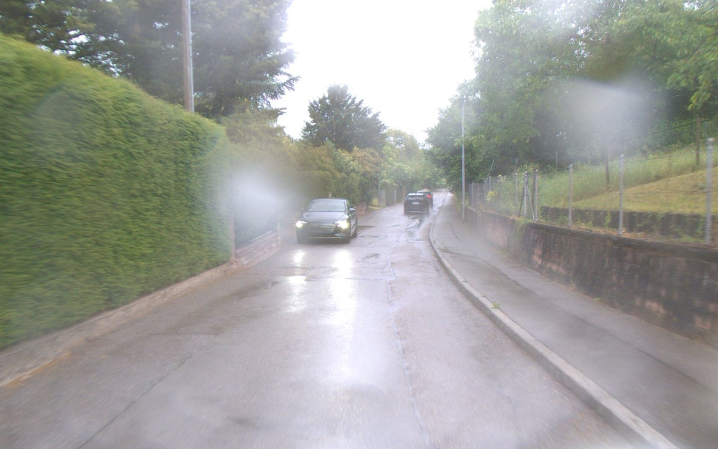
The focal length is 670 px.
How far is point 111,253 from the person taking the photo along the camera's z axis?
7739 millimetres

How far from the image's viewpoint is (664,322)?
8.01 metres

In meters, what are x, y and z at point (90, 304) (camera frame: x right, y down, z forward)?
(-2.94, 0.84, 7.36)

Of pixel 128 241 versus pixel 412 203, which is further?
pixel 412 203

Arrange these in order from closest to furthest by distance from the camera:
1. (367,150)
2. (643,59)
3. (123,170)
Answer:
1. (123,170)
2. (643,59)
3. (367,150)

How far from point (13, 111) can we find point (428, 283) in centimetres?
905

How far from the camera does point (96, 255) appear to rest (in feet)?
24.2

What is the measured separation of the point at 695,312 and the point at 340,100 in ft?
132

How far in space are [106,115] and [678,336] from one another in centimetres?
668

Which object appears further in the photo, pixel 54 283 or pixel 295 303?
pixel 295 303

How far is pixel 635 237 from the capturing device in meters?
9.22

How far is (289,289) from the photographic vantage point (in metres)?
12.1

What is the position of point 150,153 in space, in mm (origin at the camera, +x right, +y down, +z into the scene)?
(-2781, -898, 8947)

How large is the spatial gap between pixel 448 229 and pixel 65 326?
22.5 metres

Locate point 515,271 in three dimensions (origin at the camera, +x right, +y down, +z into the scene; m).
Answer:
(3.23, 0.92, 13.97)

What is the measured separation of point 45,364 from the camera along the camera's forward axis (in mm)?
6355

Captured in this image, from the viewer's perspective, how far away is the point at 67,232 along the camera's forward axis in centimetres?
663

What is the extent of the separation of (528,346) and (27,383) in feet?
16.5

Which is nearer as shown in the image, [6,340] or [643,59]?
[6,340]

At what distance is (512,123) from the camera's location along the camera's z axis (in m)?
26.9

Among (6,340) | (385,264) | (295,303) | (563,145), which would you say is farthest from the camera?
(563,145)

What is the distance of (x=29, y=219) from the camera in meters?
5.91

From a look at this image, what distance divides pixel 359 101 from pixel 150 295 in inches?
1508
